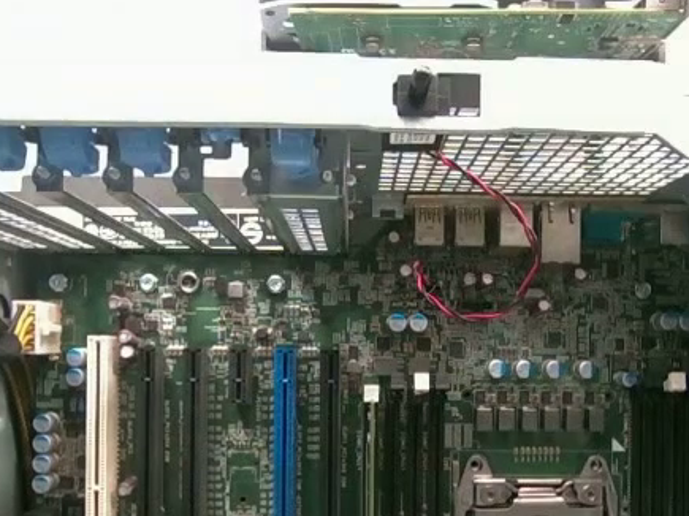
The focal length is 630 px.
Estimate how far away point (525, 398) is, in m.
0.29
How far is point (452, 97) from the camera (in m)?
0.14
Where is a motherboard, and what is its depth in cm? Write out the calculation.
Location: (282, 431)
Edge pixels: (38, 475), (631, 417)
Size in pixels = √((631 − 38)² + (475 − 417)²) = 596 px
Actual size ≈ 27.7 cm
Distance = focal length × actual size / size in pixels = 630 × 27.7 / 596 = 29.3 cm
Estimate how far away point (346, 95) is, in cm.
14.1
